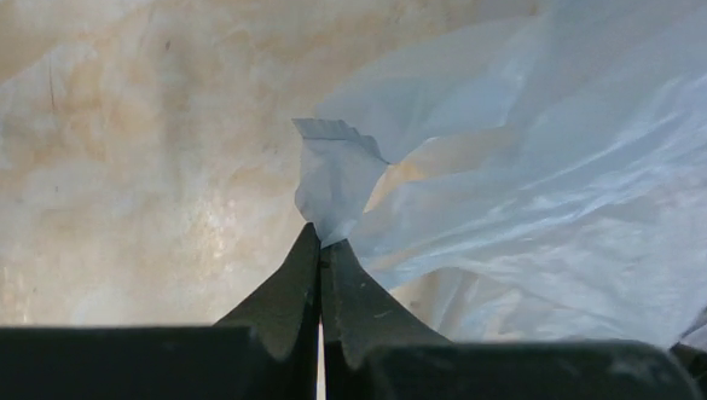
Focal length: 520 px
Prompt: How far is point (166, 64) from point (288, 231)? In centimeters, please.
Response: 11.0 cm

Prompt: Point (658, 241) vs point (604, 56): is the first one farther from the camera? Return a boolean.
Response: true

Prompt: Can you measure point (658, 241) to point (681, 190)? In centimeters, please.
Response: 3.0 cm

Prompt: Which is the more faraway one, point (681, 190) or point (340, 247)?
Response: point (681, 190)

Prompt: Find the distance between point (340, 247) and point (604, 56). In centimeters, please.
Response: 16.5 cm

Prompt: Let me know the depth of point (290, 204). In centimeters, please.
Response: 29.0 cm

